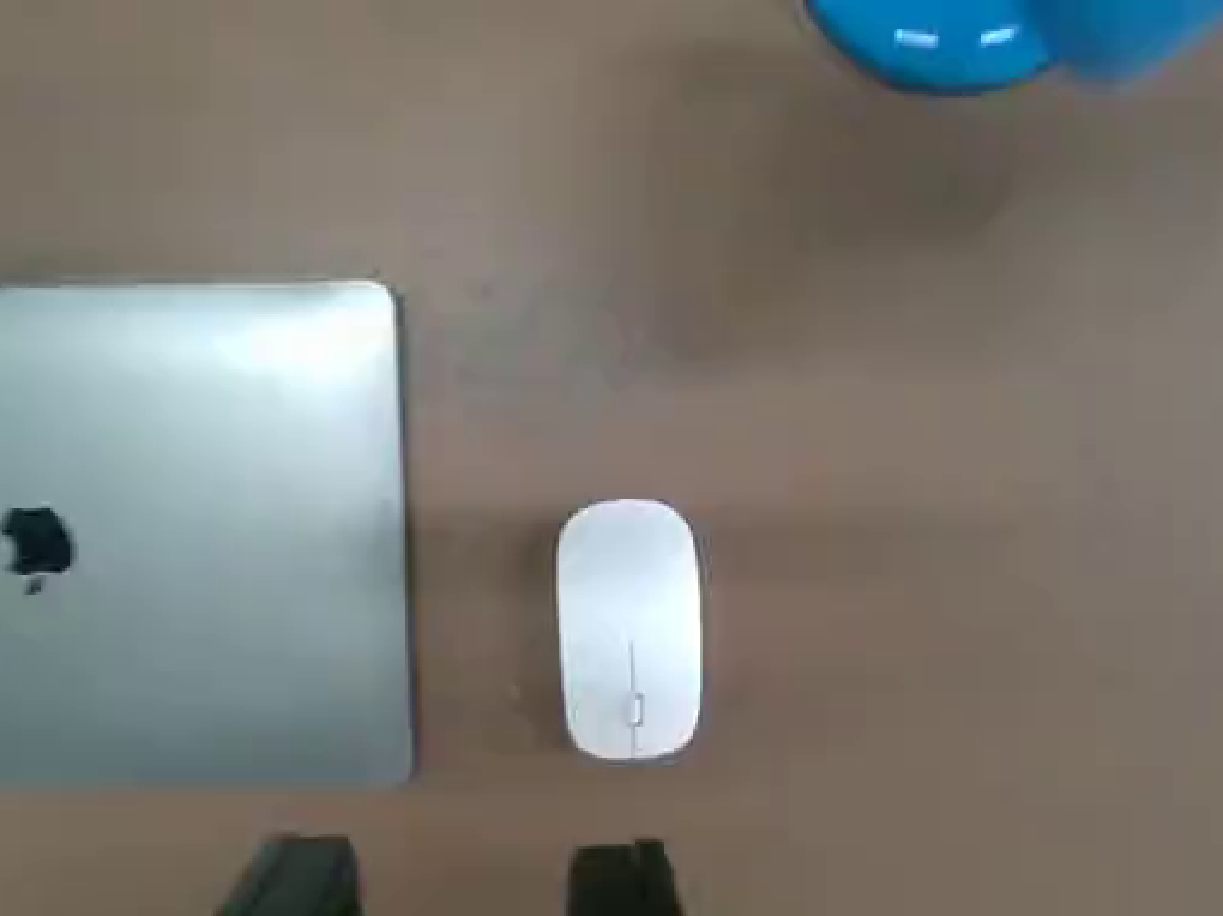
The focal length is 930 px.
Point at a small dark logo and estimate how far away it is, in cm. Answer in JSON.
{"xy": [37, 533], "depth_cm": 38.4}
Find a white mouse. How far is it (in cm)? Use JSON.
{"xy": [629, 574], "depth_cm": 38.0}
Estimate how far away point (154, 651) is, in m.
0.395
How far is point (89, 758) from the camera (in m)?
0.407
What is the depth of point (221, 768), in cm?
40.7
